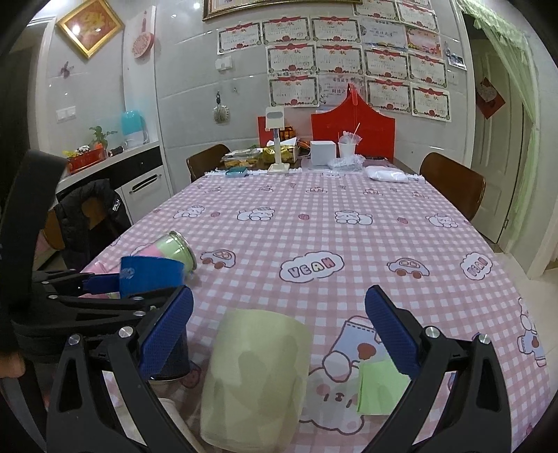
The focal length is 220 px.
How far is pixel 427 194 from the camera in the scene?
519mm

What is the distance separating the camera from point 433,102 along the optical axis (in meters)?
0.848

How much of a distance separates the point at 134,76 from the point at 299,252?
1773 mm

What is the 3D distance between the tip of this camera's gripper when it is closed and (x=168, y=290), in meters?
0.087

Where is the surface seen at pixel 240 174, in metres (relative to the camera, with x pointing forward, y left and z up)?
(0.718, 0.127, 0.180)

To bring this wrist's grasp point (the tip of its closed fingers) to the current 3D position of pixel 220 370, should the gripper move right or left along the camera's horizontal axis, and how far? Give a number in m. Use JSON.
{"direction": "left", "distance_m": 0.040}

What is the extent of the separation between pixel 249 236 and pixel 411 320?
0.338 metres

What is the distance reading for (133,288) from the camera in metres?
0.146

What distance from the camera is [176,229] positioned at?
43.0 centimetres

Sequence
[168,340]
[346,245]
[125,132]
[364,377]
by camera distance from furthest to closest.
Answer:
1. [125,132]
2. [346,245]
3. [364,377]
4. [168,340]

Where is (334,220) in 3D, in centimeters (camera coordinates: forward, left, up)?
(42.0, -11.3, 1.3)

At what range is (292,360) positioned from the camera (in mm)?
126

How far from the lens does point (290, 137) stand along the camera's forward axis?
1.049 meters

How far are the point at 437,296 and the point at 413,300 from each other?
0.133 ft

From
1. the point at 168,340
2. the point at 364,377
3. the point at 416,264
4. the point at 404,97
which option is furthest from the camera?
the point at 404,97

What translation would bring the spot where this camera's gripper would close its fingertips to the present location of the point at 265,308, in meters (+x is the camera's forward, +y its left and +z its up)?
(0.118, 0.016, -0.061)

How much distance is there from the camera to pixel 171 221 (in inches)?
18.30

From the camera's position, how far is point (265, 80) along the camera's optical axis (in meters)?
1.020

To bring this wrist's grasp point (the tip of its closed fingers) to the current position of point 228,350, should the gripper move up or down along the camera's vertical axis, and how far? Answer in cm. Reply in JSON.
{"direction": "down", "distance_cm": 5.0}

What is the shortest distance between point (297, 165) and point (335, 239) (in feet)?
1.670

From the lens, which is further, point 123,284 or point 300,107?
point 300,107

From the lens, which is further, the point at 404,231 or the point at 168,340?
the point at 404,231

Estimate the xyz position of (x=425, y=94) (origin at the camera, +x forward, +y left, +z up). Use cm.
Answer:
(83.8, -84.8, 76.3)

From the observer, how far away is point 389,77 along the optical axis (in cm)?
85.8

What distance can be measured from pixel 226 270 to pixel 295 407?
23.2 centimetres

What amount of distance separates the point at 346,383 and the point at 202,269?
25.5 centimetres
